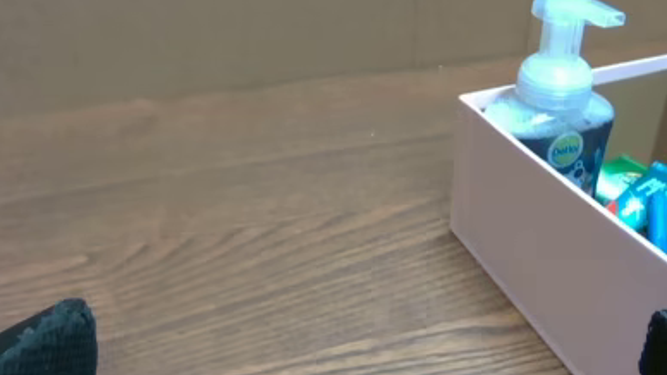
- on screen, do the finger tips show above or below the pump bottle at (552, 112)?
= below
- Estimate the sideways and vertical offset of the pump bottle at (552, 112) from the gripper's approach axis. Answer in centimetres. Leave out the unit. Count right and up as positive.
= [10.1, -5.7]
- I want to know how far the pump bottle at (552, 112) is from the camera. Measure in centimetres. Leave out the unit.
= 31.6
